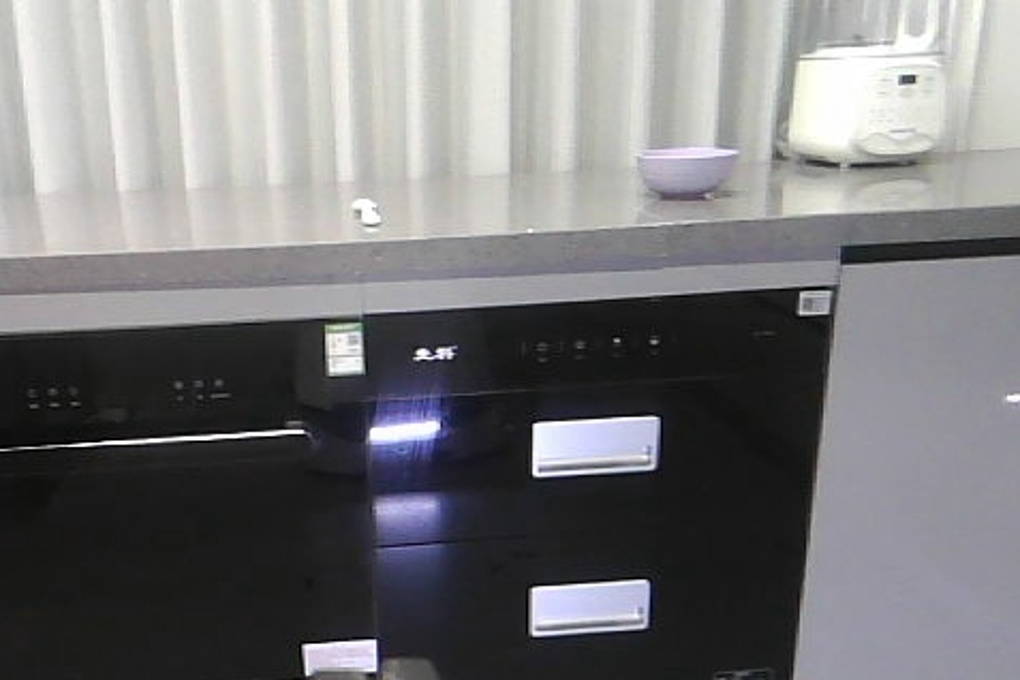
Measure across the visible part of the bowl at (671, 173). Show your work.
Real size ≈ 11.3 cm
Edges: (640, 173), (730, 173)
Apparent size = 730 - 640 = 90 px
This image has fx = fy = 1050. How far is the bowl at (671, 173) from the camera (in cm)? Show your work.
Depth = focal length * real size / apparent size = 1050 * 11.3 / 90 = 131.8 cm
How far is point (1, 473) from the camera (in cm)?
128.2
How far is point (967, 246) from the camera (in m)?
1.29
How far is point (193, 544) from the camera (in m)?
1.34
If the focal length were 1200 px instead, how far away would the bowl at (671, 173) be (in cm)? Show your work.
Depth = focal length * real size / apparent size = 1200 * 11.3 / 90 = 150.7 cm
